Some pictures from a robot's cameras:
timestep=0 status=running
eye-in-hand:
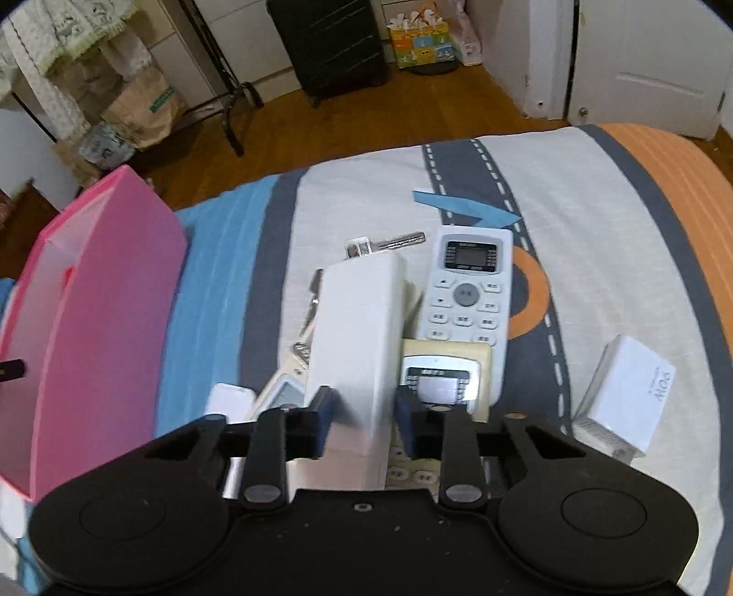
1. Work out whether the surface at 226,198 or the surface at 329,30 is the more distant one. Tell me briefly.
the surface at 329,30
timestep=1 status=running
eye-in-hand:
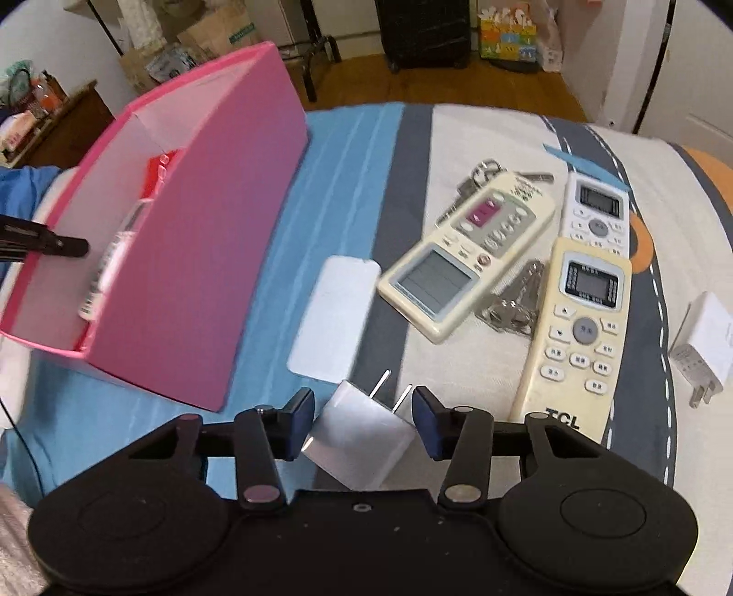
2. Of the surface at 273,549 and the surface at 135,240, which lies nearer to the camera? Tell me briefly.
The surface at 273,549.
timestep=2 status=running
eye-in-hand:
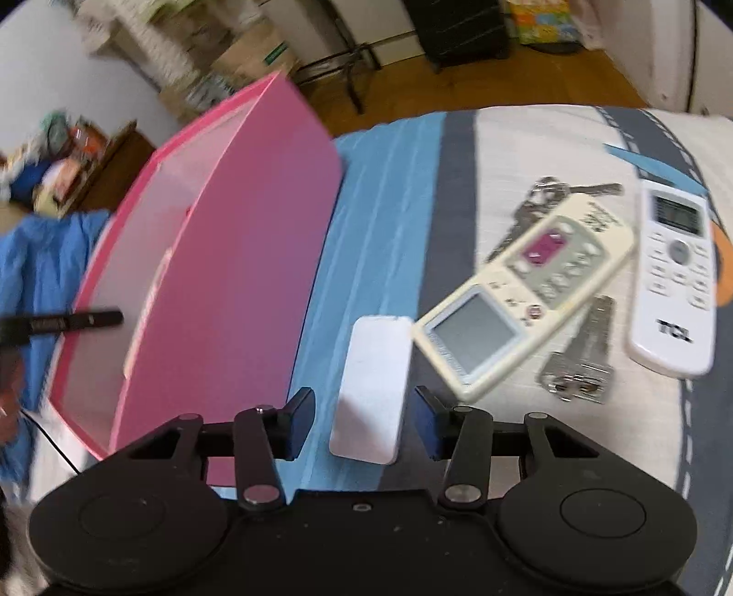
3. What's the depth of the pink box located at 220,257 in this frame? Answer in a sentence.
The depth is 16.8cm.
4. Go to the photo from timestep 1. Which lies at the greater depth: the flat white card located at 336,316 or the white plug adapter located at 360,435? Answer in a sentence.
The farther one is the flat white card.
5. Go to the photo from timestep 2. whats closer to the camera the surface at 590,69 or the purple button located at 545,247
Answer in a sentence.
Pretty sure it's the purple button located at 545,247.
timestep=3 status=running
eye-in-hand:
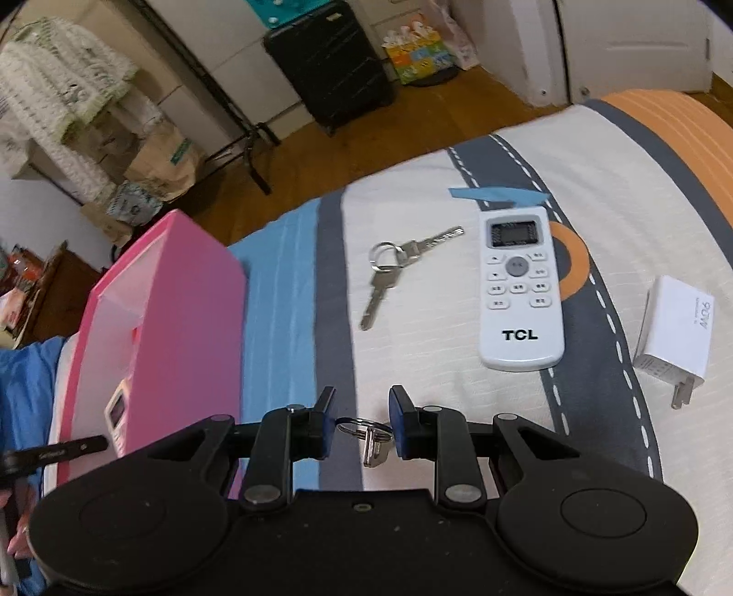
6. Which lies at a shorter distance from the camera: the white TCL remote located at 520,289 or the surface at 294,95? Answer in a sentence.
It's the white TCL remote located at 520,289.
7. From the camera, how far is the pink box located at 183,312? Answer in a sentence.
The camera is 24.9cm from the pink box located at 183,312.
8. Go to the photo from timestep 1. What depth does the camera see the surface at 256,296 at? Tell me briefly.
22.5cm or so.
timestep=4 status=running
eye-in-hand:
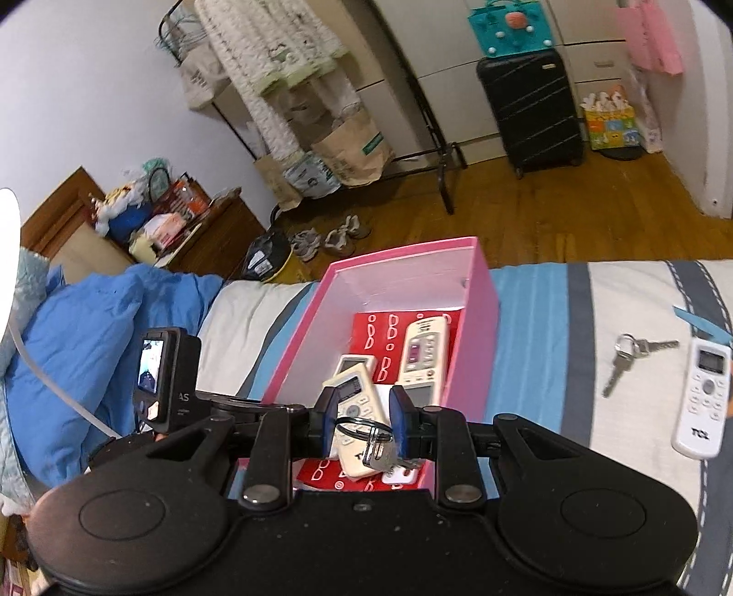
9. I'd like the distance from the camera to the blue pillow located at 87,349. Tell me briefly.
53.0cm from the camera.
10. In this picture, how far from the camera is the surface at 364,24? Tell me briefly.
About 115.7cm from the camera.
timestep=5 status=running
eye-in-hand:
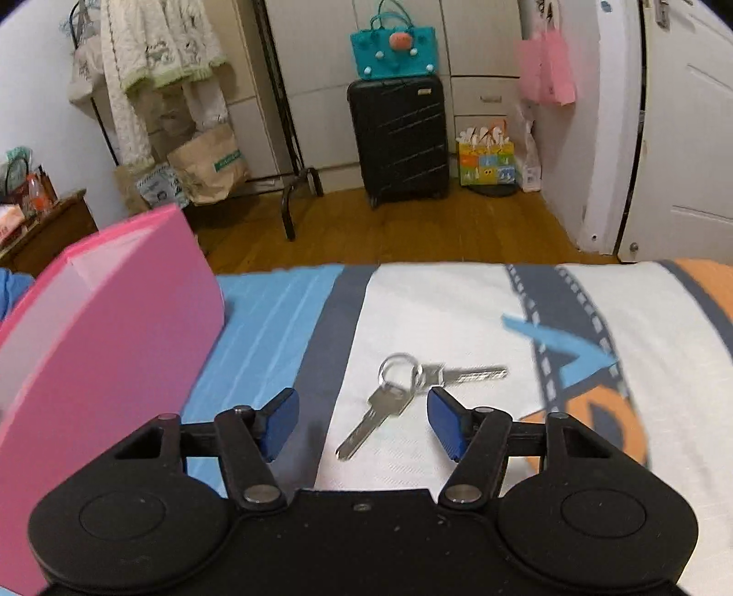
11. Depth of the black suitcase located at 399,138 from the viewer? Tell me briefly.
Looks like 115.0cm.
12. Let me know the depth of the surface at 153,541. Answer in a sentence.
That's 3.8cm.
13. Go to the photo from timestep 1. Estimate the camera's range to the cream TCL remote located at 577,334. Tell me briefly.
14.9cm.
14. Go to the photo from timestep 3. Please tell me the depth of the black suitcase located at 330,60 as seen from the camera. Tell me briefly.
100.6cm.
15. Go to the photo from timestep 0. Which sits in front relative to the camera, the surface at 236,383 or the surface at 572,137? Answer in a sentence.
I'd say the surface at 236,383.
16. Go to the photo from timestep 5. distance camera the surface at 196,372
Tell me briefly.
23.7cm.
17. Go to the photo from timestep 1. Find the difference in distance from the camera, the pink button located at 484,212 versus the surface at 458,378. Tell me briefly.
2.7cm behind.
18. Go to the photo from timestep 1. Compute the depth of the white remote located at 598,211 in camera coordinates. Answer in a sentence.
I'd estimate 18.8cm.
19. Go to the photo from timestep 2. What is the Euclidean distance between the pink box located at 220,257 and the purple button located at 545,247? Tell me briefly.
About 17.3cm apart.
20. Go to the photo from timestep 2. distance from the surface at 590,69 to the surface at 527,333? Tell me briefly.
Best guess: 133.1cm.
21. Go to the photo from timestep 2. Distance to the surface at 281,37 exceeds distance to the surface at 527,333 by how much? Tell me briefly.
By about 92.9cm.
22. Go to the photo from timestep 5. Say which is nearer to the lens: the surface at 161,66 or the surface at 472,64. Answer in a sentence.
I'd say the surface at 161,66.
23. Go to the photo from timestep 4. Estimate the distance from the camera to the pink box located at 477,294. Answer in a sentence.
That's 31.3cm.
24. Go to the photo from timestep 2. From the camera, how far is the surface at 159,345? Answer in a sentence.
I'd estimate 13.6cm.
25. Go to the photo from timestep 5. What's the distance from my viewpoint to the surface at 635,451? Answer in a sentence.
I'd say 12.9cm.
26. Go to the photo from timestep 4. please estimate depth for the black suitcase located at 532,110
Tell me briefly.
Somewhere near 102.3cm.
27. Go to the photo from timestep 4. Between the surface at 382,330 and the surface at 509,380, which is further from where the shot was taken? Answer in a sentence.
The farther one is the surface at 382,330.
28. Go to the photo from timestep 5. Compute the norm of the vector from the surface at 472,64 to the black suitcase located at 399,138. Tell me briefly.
Around 49.5cm, point to point.
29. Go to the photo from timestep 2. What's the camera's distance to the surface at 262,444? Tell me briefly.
About 7.5cm.
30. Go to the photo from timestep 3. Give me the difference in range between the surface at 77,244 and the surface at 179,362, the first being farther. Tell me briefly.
Roughly 99.3cm.
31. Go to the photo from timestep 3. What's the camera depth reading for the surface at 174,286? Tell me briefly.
24.6cm or so.
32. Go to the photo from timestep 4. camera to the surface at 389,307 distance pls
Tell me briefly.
About 47.6cm from the camera.
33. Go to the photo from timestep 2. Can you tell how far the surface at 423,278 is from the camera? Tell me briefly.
20.3cm from the camera.
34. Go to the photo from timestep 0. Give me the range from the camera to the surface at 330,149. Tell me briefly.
About 101.9cm from the camera.
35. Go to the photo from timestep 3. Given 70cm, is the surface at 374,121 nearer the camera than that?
No.
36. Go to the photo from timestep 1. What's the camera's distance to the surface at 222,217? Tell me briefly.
Roughly 19.4cm from the viewpoint.
